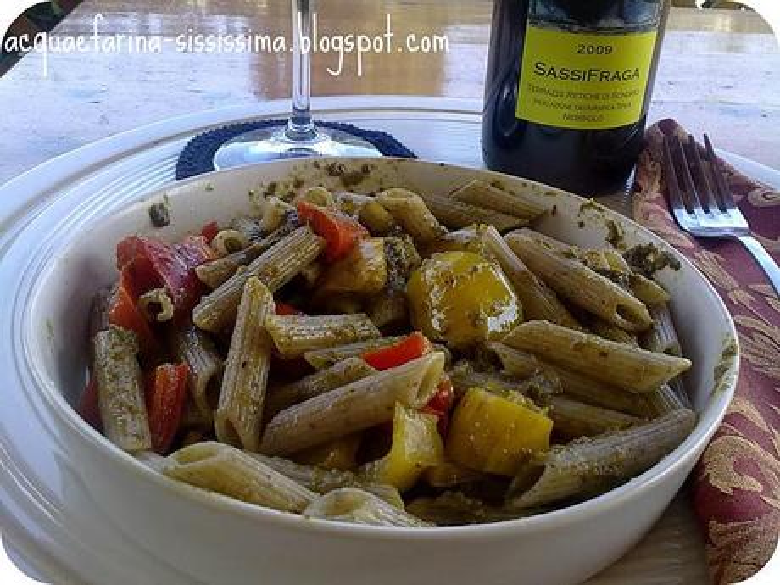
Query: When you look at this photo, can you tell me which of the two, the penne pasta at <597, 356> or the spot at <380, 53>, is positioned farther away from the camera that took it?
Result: My answer is the spot at <380, 53>.
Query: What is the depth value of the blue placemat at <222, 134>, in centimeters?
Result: Maybe 68.5 centimeters.
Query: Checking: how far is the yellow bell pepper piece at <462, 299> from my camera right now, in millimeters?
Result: Approximately 484 millimeters.
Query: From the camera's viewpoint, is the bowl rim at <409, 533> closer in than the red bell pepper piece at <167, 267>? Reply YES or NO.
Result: YES
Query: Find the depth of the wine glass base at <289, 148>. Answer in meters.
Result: That's 0.673 meters.
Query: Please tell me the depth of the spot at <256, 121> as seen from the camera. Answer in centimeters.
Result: Its depth is about 71.4 centimeters.
